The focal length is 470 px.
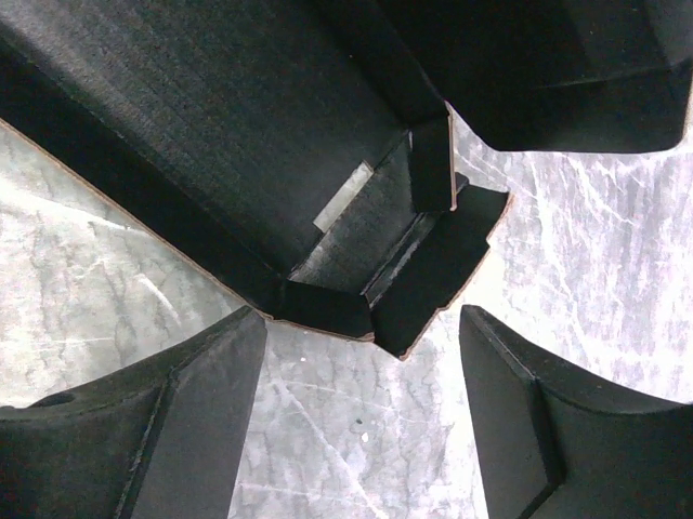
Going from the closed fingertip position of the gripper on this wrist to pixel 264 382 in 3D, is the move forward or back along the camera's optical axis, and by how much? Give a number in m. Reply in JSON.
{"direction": "forward", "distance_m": 0.020}

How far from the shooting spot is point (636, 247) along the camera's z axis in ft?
0.886

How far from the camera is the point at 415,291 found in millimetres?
161

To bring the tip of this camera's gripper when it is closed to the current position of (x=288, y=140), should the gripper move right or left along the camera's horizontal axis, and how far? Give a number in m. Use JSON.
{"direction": "left", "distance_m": 0.024}

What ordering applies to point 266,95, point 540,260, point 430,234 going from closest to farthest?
point 266,95, point 430,234, point 540,260

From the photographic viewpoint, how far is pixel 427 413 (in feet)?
0.688

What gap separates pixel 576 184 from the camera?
0.233 m

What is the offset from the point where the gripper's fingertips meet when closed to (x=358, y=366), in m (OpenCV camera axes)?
(0.000, 0.024, 0.038)

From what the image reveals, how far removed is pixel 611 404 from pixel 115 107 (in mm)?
138

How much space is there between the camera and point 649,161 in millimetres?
262

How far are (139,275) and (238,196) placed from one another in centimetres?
3.8

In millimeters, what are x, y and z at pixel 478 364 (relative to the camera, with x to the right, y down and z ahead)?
(34, 27, 120)

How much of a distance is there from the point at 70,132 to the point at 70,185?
1.4cm

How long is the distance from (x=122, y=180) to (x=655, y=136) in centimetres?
13.7

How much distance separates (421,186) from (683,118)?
9.3 centimetres

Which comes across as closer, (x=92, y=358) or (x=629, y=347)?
(x=92, y=358)

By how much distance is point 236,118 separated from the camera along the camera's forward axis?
14.9 centimetres

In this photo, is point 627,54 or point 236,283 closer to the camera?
point 627,54

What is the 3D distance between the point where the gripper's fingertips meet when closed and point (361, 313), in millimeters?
11

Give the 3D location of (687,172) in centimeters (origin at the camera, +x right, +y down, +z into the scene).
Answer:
(22.0, -5.6, 28.5)

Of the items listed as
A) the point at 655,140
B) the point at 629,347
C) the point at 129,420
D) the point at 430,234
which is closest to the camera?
the point at 129,420

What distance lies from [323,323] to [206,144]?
67mm

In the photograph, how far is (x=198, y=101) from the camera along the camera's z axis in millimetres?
143

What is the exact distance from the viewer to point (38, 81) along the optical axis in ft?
0.405

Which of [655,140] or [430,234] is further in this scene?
[430,234]

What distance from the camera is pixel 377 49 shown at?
15.3 cm

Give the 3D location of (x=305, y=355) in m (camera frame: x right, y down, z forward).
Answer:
(-0.015, 0.035, 0.175)
